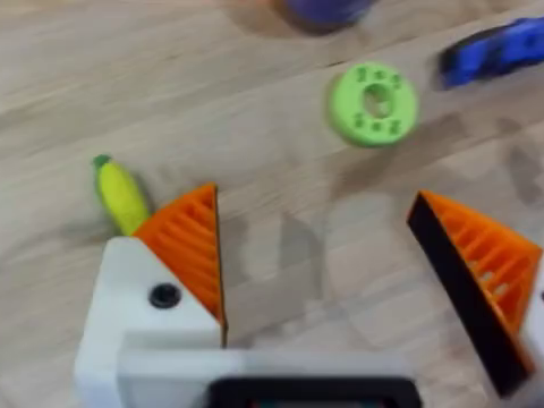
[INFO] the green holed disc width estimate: 9.3 cm
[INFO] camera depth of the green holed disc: 47.1 cm
